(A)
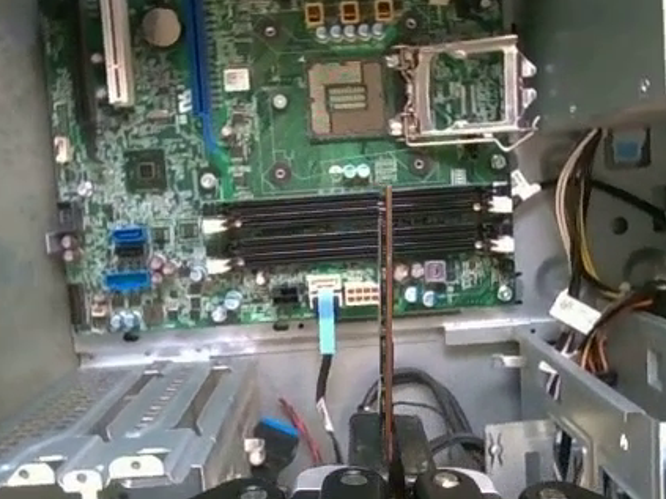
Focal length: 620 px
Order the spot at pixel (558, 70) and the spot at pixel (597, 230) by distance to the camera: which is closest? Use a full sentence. Between the spot at pixel (558, 70) and the spot at pixel (597, 230), the one more in the foreground is the spot at pixel (558, 70).
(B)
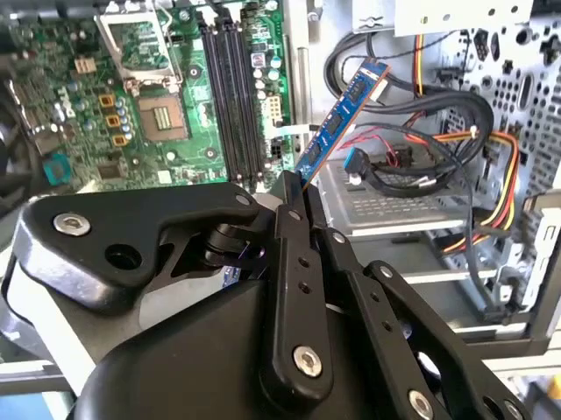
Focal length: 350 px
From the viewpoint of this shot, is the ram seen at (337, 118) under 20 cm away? Yes.
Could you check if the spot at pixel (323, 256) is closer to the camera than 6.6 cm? No.
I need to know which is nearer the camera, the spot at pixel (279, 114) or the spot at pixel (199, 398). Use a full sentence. Measured from the camera, the closer of the spot at pixel (279, 114) and the spot at pixel (199, 398) is the spot at pixel (199, 398).
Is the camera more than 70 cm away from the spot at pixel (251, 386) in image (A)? No.
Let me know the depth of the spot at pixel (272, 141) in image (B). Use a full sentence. The spot at pixel (272, 141) in image (B) sits 33.1 cm from the camera.
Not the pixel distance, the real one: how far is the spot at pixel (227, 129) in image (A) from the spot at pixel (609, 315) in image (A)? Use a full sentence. In the real scene, the spot at pixel (227, 129) in image (A) and the spot at pixel (609, 315) in image (A) are separated by 21.7 cm, point to point.
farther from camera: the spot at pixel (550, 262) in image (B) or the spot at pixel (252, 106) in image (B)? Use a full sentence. Comparing how far the spot at pixel (550, 262) in image (B) and the spot at pixel (252, 106) in image (B) are from the camera, the farther is the spot at pixel (252, 106) in image (B).
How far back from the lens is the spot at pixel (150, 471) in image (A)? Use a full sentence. By my estimate, the spot at pixel (150, 471) in image (A) is 20.3 cm from the camera.
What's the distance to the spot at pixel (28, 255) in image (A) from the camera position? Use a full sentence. The camera is separated from the spot at pixel (28, 255) in image (A) by 30.6 cm.
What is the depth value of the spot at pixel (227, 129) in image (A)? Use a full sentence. Looking through the camera, the spot at pixel (227, 129) in image (A) is about 32.5 cm away.
